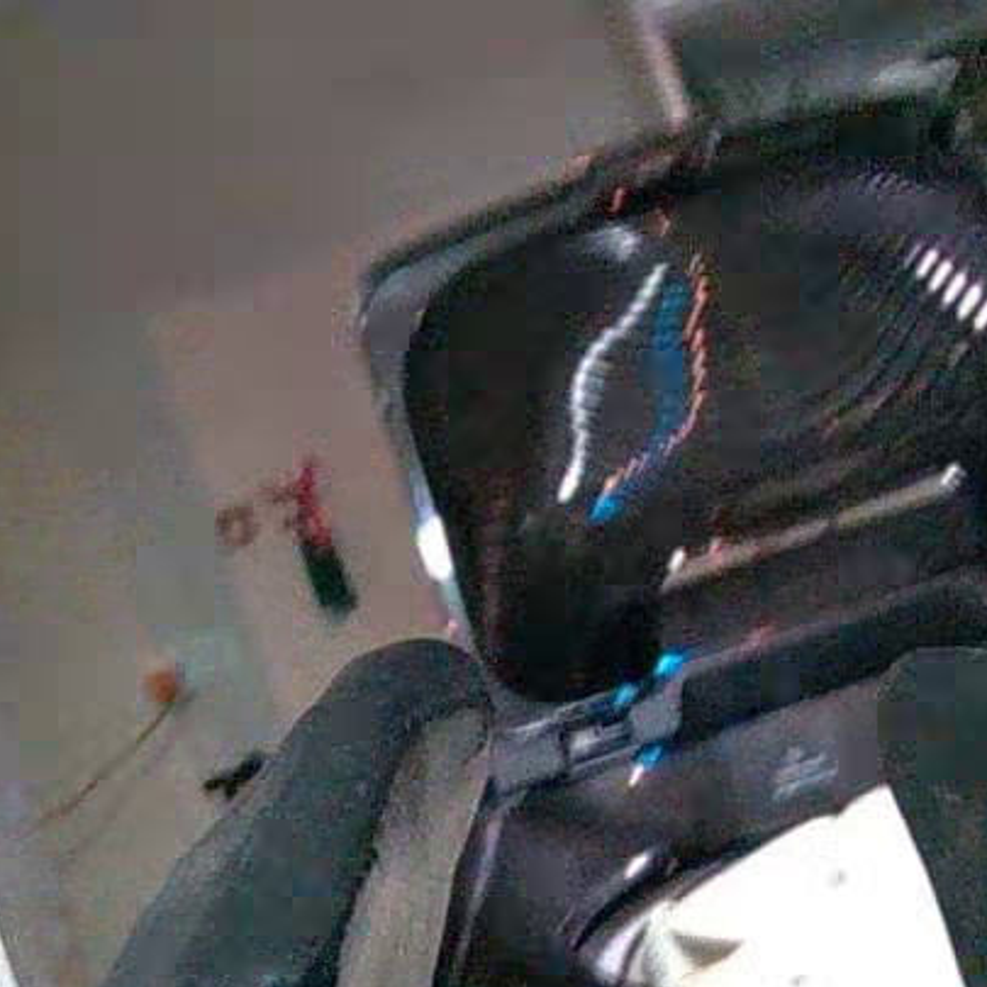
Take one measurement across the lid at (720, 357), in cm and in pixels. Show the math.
Physical size ≈ 31.5 cm
Endpoints: (650, 141), (805, 618)
Size in pixels = sqrt((805 - 650)^2 + (618 - 141)^2) = 502 px
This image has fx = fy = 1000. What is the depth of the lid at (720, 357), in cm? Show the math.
Distance from the camera = focal length * physical size / size in pixels = 1000 * 31.5 / 502 = 62.7 cm
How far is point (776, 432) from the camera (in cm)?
61.3
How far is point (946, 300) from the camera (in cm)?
61.5
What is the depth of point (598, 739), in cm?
62.2
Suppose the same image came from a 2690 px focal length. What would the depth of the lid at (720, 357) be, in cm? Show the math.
Distance from the camera = focal length * physical size / size in pixels = 2690 * 31.5 / 502 = 168.8 cm
